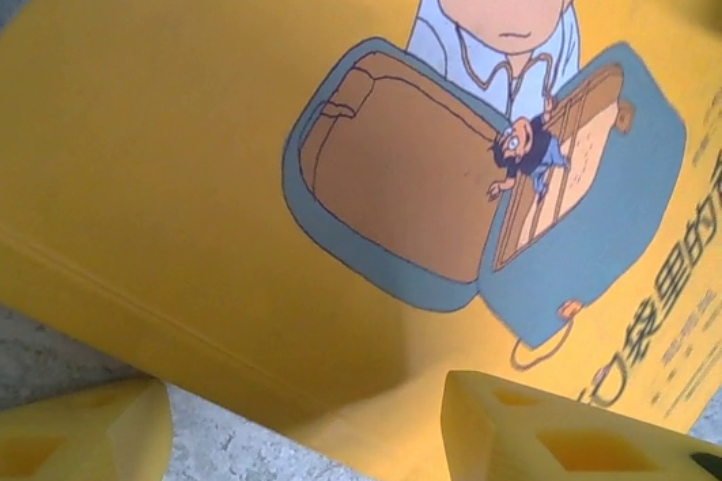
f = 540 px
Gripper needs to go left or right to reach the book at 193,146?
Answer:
Left.
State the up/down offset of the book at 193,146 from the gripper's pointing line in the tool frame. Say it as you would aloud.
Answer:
Five centimetres up.
